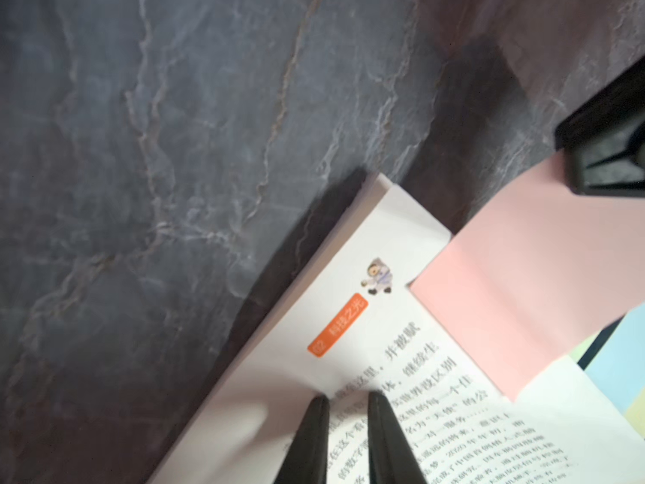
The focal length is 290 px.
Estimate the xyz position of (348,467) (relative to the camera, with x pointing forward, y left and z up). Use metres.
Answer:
(0.102, -0.010, -0.076)

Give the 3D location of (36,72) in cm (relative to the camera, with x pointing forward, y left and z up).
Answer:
(7.1, 6.4, 3.6)

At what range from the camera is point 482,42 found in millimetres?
97

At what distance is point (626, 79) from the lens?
62 mm

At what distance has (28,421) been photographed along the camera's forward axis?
0.08m

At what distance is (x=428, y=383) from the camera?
9.9cm

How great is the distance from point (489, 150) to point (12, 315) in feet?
0.49

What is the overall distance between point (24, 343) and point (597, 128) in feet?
0.49

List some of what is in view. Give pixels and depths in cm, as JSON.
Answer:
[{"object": "pink sticky note", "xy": [564, 267], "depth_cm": 7.7}]

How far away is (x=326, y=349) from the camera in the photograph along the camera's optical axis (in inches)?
3.62

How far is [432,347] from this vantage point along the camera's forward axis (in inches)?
3.81

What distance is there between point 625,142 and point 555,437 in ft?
0.38

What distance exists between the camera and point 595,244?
0.236ft

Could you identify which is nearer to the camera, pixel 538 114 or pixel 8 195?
pixel 8 195

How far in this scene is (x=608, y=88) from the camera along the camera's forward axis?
0.212 feet

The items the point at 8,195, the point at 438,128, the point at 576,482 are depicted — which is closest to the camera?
the point at 8,195

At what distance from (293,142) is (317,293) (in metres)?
0.04

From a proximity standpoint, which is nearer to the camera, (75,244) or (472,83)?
(75,244)
